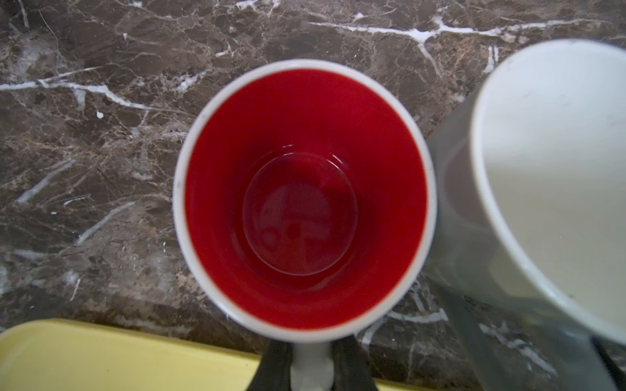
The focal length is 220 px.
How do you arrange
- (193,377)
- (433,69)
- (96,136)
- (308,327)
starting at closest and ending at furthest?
1. (308,327)
2. (193,377)
3. (96,136)
4. (433,69)

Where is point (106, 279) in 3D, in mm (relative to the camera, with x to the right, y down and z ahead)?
(-134, 52, 141)

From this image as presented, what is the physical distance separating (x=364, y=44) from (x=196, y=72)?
0.146 m

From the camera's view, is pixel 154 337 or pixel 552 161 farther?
pixel 154 337

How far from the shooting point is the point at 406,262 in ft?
0.226

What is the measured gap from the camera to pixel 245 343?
5.29 inches

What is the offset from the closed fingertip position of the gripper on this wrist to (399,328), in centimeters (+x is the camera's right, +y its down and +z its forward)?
(5.6, 3.0, 4.6)

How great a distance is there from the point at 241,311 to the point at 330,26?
0.224 metres

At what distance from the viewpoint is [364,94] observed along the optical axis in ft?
0.267

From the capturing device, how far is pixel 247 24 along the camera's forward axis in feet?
0.641

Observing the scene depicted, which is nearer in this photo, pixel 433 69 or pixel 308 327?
pixel 308 327

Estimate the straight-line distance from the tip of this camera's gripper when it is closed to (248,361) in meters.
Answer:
0.064

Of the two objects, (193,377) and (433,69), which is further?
(433,69)

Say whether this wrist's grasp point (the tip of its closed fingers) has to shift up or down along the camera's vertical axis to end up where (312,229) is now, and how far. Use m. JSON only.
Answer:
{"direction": "up", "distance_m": 0.030}

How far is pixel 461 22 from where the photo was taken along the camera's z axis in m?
0.205

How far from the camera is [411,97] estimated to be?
18.3 cm

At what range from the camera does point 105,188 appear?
156mm

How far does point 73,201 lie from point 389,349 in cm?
23.3

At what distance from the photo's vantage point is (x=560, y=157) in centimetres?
9.0

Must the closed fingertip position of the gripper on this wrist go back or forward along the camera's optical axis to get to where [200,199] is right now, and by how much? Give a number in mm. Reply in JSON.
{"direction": "back", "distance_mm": 19}

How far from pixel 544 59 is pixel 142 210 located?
0.216 meters

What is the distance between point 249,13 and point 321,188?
0.176 m

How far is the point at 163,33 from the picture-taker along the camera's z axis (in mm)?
190

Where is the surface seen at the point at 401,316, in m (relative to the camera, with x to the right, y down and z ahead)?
(0.057, 0.075, 0.142)

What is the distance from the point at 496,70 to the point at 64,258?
24.4 cm

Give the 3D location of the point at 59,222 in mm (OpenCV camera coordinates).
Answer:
(-173, 19, 149)

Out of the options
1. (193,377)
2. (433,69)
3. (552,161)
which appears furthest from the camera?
(433,69)
